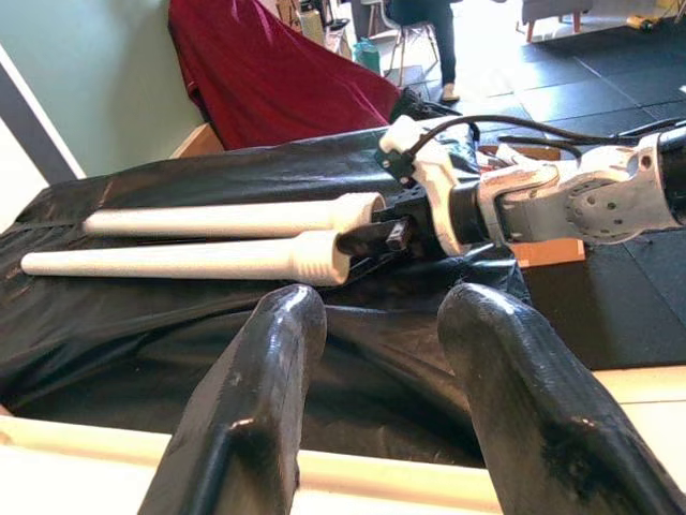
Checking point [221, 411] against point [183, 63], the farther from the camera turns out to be point [183, 63].
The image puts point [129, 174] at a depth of 66 centimeters.
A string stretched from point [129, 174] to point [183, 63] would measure 72 centimeters.
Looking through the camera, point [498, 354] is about 7 centimeters away.
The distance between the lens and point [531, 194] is 30 centimeters.
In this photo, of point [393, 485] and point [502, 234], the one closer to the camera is point [393, 485].
